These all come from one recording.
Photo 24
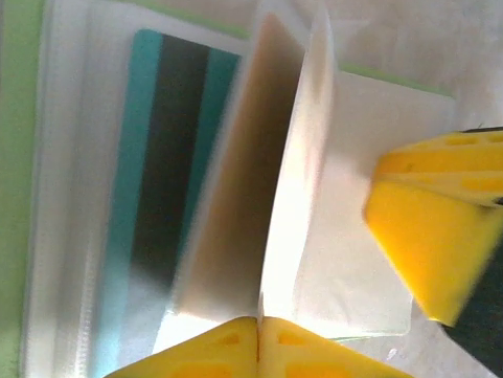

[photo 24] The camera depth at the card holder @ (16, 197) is 89 millimetres.
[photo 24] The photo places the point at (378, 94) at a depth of 144 millimetres.
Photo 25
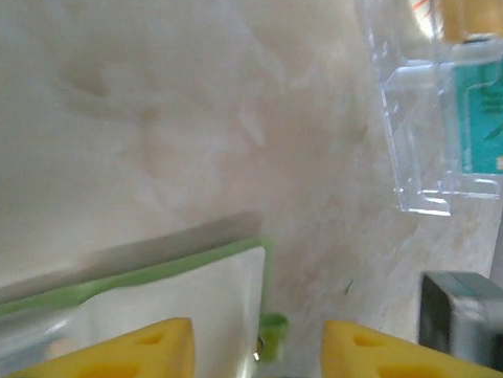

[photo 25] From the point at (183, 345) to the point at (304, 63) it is 133 millimetres.
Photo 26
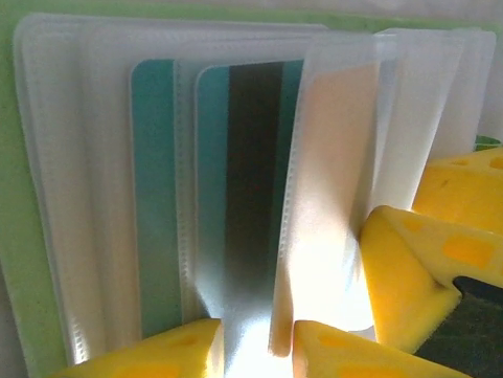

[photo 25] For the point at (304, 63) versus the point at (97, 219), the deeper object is the point at (304, 63).
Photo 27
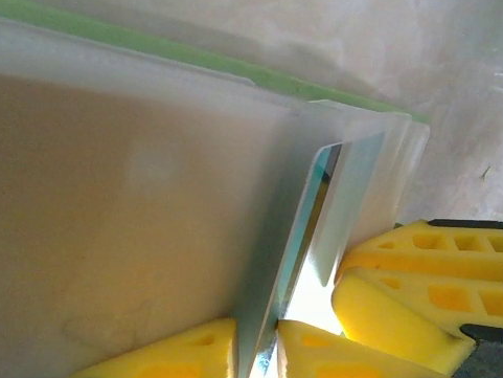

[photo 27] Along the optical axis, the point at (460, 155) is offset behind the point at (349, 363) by 117 millimetres.
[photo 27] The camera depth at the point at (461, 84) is 156 millimetres.
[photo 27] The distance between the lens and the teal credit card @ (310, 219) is 101 millimetres.
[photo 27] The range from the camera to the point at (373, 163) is 120 millimetres.
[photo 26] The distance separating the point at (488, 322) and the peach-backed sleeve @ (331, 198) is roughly 44 millimetres.
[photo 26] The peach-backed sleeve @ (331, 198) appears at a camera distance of 106 millimetres.
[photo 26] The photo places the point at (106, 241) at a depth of 75 millimetres.
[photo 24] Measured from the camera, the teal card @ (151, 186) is 104 millimetres away.
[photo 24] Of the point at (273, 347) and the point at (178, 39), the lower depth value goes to the point at (273, 347).
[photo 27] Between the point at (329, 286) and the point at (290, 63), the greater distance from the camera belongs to the point at (329, 286).
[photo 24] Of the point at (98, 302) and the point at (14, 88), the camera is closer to the point at (14, 88).
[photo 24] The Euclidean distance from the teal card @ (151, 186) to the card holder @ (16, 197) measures 30 millimetres.
